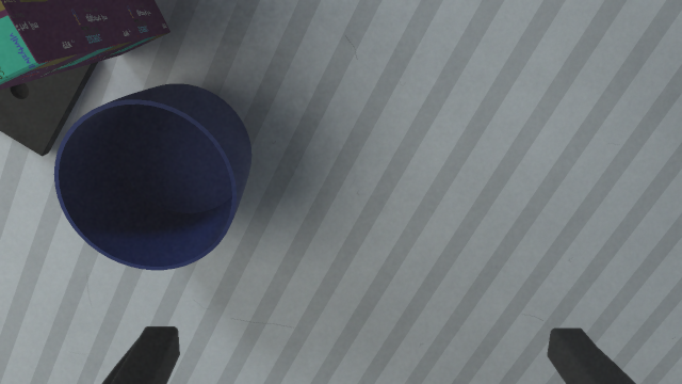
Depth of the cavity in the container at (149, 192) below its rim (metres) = 0.065
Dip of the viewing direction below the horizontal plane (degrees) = 70
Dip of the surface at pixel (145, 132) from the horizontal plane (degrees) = 0
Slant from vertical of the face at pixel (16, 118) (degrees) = 90
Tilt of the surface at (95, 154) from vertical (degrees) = 3
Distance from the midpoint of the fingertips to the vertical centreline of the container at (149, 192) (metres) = 0.104
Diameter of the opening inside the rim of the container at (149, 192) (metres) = 0.085
